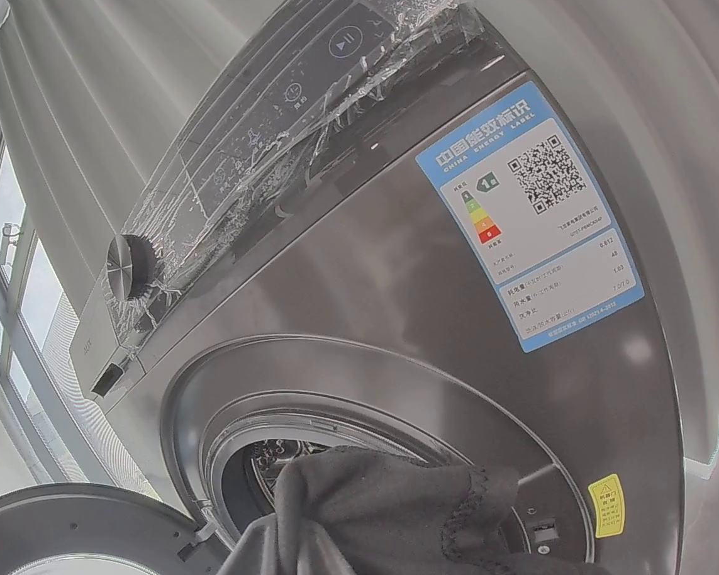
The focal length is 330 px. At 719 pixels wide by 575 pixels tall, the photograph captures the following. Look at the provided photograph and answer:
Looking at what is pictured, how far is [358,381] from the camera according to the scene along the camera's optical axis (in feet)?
0.667

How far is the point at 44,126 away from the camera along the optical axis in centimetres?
78.3

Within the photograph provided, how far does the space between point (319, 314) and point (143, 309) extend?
0.166 m

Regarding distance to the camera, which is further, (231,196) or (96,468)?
(96,468)

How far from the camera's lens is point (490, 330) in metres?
0.165

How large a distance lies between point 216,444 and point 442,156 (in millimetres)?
305

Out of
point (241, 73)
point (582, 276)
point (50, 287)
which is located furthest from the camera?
point (50, 287)

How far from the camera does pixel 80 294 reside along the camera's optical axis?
87.3 centimetres

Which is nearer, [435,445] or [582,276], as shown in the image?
[582,276]

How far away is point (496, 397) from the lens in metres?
0.172

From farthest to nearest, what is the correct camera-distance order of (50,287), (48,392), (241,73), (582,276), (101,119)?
(48,392) → (50,287) → (101,119) → (241,73) → (582,276)

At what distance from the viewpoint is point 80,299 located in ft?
2.895

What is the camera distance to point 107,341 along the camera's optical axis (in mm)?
284

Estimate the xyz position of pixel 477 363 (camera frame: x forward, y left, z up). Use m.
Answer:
(0.171, -0.064, -0.038)

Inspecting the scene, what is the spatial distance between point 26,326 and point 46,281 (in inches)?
27.14

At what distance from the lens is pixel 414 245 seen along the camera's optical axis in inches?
6.64

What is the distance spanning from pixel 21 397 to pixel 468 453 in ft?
13.282

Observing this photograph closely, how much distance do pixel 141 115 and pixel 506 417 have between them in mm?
991

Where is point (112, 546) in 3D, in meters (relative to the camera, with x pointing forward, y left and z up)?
(0.221, 0.265, -0.284)

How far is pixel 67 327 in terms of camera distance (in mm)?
1493

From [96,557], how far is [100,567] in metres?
0.013

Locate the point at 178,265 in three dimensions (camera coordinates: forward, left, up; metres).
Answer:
(0.215, 0.129, 0.020)

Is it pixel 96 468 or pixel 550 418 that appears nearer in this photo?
pixel 550 418
